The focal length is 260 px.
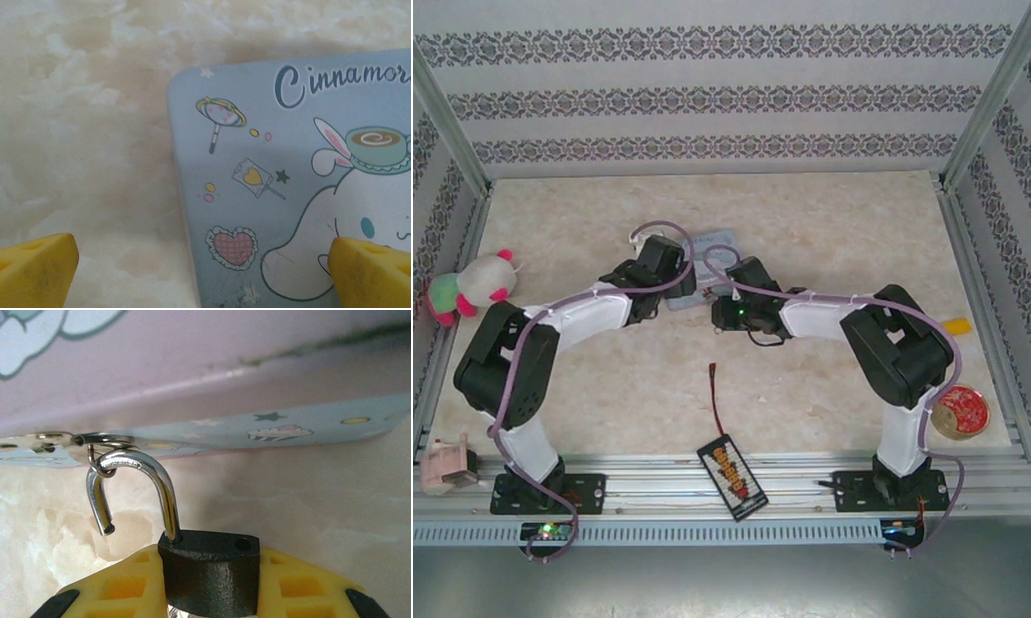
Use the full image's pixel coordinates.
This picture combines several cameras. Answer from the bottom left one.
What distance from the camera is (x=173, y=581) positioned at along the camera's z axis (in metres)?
0.080

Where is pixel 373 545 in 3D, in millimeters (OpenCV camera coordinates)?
(54, 26, 82)

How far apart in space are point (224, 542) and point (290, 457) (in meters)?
0.040

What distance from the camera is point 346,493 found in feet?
0.283

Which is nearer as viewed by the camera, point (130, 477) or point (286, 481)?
point (286, 481)

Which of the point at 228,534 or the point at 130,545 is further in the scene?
the point at 130,545

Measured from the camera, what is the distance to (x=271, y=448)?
3.75 inches

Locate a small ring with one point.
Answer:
[94,463]

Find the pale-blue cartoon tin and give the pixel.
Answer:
(191, 365)

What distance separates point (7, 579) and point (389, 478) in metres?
0.209

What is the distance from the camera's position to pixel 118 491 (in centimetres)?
12.6

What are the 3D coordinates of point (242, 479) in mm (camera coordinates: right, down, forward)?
(15, 6, 101)

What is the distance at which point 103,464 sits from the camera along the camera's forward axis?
0.237 feet

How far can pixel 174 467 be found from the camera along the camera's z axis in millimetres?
114

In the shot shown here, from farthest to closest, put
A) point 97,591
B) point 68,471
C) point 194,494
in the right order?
point 68,471 > point 194,494 > point 97,591

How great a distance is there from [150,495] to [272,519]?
0.056m

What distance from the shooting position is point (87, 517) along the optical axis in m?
0.134

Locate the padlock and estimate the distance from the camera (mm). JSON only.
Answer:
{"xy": [211, 571], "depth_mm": 74}

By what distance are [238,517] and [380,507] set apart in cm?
4.8

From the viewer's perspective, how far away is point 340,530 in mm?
86
